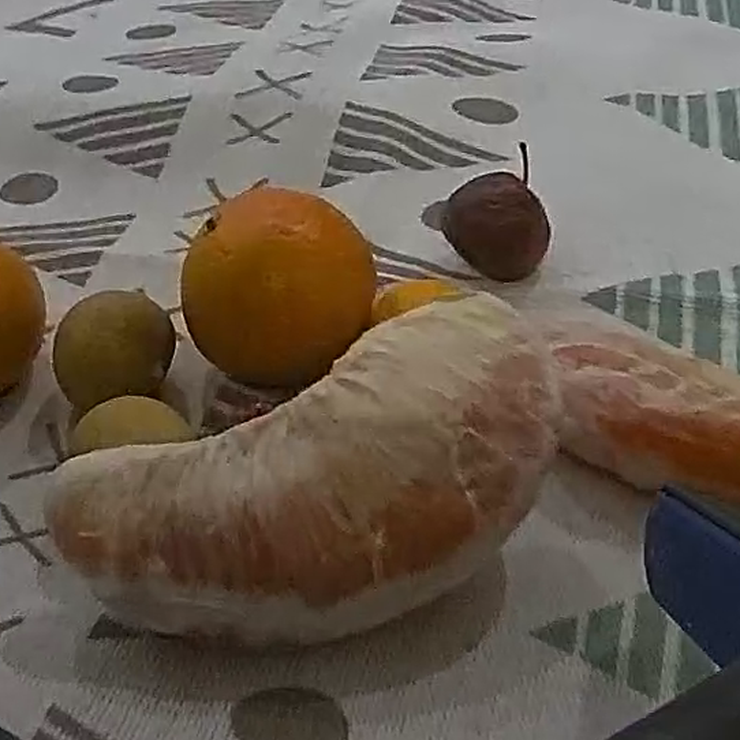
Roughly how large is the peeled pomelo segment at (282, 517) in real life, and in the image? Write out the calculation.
True span ≈ 8.3 cm
Edges: (98, 598), (557, 397)
Apparent span = sqrt((557 - 98)^2 + (598 - 397)^2) = 501 px
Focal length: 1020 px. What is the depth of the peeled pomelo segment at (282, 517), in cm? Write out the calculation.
Depth = focal length * true span / apparent span = 1020 * 8.3 / 501 = 16.9 cm
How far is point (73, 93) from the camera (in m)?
0.322
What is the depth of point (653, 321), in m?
0.216
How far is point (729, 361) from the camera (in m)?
0.204
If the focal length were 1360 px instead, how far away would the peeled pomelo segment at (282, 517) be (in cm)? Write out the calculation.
Depth = focal length * true span / apparent span = 1360 * 8.3 / 501 = 22.5 cm
